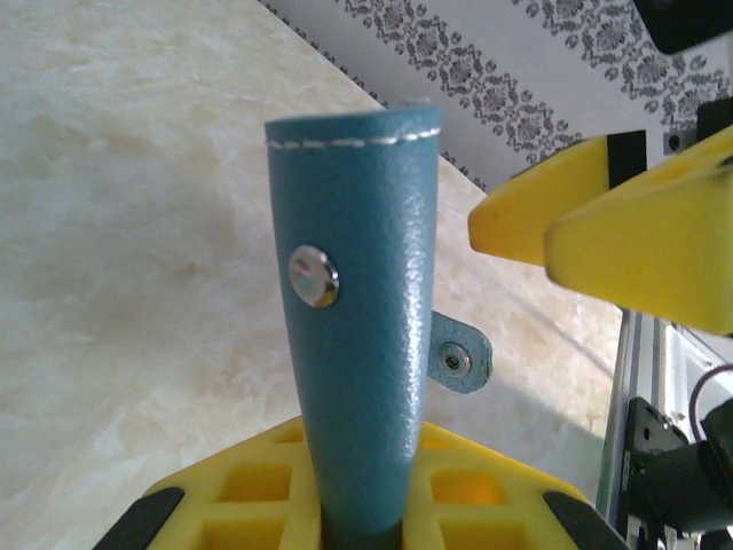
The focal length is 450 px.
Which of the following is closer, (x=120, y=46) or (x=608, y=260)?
(x=608, y=260)

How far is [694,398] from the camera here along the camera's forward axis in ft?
1.625

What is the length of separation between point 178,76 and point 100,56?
6.7cm

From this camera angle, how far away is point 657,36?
0.524 ft

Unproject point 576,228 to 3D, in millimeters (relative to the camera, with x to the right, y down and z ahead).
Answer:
(48, -11, 100)

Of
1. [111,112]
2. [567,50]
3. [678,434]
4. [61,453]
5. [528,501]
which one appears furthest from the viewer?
[567,50]

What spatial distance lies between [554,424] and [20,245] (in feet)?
1.411

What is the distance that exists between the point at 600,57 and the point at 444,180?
224 mm

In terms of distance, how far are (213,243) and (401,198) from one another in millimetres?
324

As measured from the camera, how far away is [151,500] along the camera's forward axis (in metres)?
0.061

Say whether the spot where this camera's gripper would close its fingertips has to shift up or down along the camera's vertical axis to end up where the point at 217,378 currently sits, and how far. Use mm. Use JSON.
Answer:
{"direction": "down", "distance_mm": 29}

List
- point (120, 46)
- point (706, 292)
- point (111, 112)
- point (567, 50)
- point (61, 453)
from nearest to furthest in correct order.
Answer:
point (706, 292) → point (61, 453) → point (111, 112) → point (120, 46) → point (567, 50)

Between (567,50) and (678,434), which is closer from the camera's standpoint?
(678,434)

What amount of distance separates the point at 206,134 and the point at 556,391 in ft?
1.326

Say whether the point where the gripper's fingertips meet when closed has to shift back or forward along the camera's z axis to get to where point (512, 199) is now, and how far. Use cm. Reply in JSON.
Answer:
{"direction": "forward", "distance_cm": 7.8}

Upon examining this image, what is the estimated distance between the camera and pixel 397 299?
0.147 feet

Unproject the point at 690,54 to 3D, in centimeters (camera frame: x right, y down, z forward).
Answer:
(35.6, -24.1, 47.9)

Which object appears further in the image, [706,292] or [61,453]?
[61,453]

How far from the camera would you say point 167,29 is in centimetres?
47.9

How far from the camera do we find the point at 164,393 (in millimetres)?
265

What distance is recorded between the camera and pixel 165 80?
428mm

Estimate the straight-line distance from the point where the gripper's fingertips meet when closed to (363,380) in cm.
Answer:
5.2

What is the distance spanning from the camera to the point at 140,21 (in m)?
0.465

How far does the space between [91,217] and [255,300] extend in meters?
0.127

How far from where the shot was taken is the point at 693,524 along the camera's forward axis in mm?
351

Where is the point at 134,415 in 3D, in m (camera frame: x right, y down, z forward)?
(-0.126, 0.077, 0.251)

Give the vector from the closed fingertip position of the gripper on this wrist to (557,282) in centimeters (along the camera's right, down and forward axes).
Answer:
(4.6, -3.3, 1.2)
